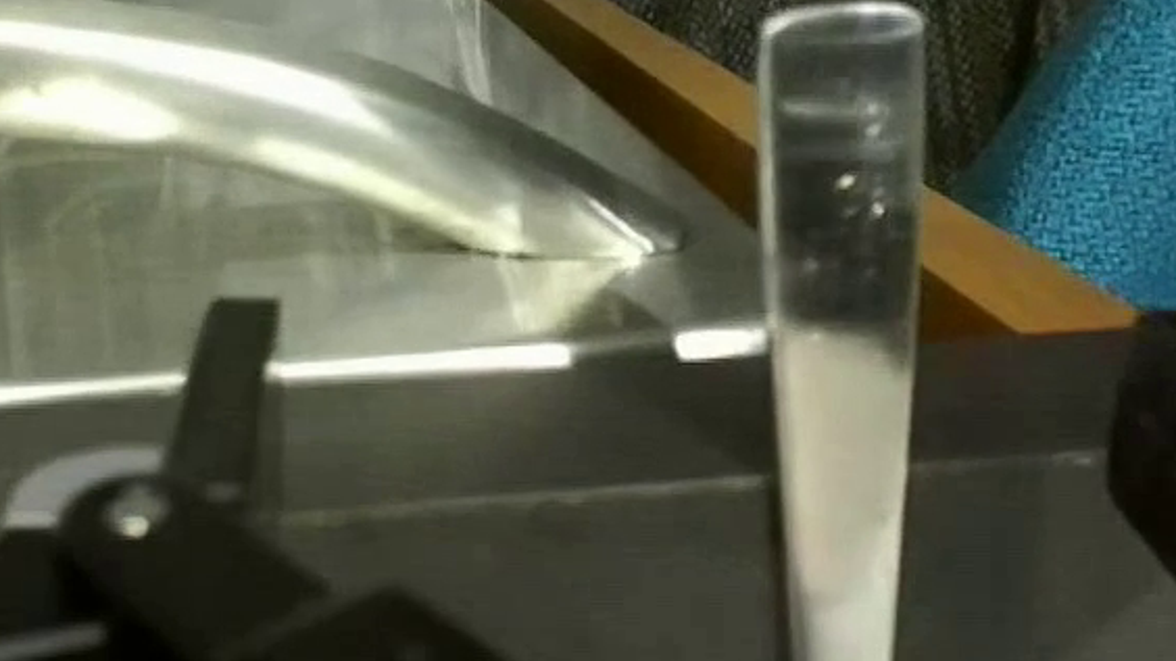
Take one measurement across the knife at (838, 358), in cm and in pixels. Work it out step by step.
Physical span ~ 1.6 cm
Endpoints: (770, 360), (914, 357)
Span in pixels = sqrt((914 - 770)**2 + (360 - 357)**2) = 144 px
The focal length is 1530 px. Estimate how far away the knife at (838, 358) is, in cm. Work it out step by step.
Distance = focal length * physical span / span in pixels = 1530 * 1.6 / 144 = 17.0 cm
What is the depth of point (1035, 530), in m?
0.181
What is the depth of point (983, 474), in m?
0.178
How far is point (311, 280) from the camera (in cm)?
24.2
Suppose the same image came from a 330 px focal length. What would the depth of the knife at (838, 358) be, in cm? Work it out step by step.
Distance = focal length * physical span / span in pixels = 330 * 1.6 / 144 = 3.7 cm
